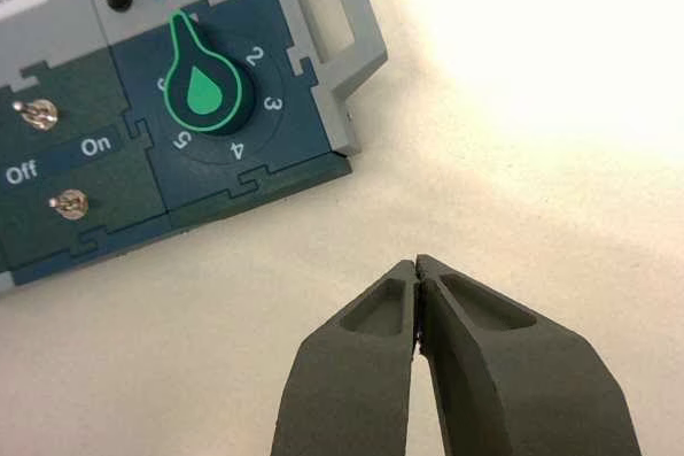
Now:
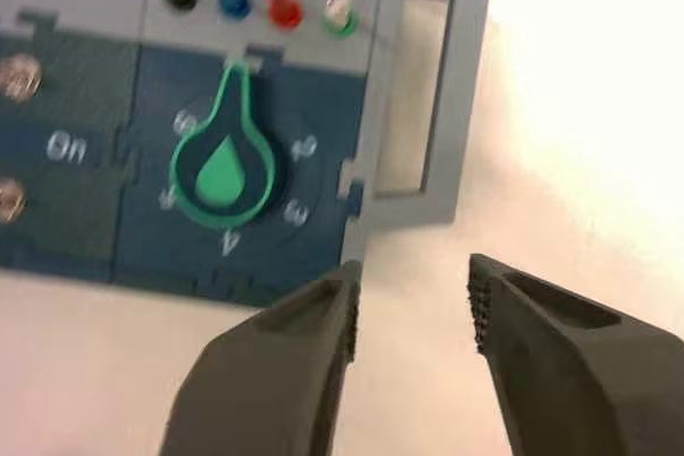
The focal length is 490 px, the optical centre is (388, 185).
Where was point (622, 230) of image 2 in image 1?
[580, 88]
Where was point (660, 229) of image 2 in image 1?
[613, 80]
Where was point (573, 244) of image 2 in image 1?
[541, 109]
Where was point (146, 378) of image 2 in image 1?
[209, 303]
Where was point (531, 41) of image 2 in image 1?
out of view
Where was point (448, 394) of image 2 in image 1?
[465, 263]
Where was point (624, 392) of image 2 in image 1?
on the gripper
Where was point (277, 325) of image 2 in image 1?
on the gripper
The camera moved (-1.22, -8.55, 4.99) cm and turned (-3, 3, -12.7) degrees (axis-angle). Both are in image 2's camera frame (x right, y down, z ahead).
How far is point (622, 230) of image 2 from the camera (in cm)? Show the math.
Same point in image 1: (580, 88)
Lens distortion: small
Without the rotation = (580, 88) rotated by (3, -3, 12.7) degrees = (572, 105)
Shift in y = 105 - 230 = -125 px
Pixels from centre = 105 - 185 = -80 px
Depth = (focal length * move down - pixels from centre * move ahead) / shift = (490 * (-8.55) - (-80) * 4.99) / (-125) = (-4189.5 - (-399.2)) / (-125) = -3790.3 / (-125) = 30.3 cm
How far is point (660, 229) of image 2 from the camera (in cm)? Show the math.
Same point in image 1: (613, 80)
Lens distortion: small
Without the rotation = (613, 80) rotated by (3, -3, 12.7) degrees = (605, 105)
Shift in y = 105 - 229 = -124 px
Pixels from centre = 105 - 185 = -80 px
Depth = (focal length * move down - pixels from centre * move ahead) / shift = (490 * (-8.55) - (-80) * 4.99) / (-124) = (-4189.5 - (-399.2)) / (-124) = -3790.3 / (-124) = 30.6 cm
